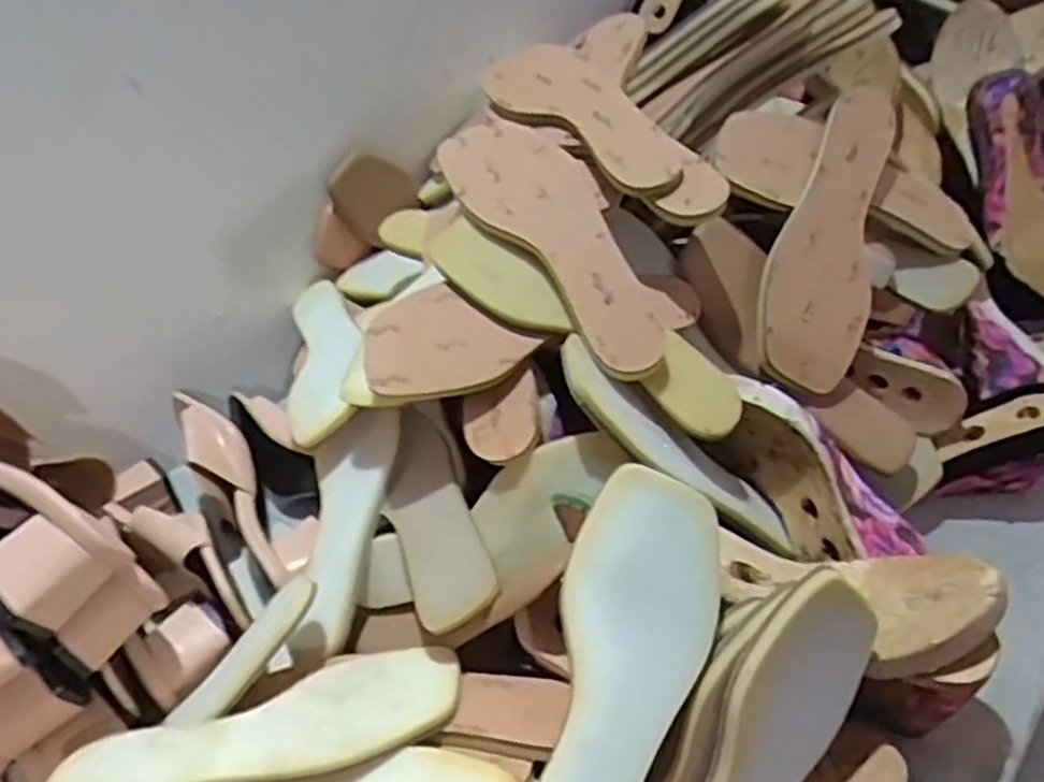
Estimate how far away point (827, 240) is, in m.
0.600
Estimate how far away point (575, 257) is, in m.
0.552
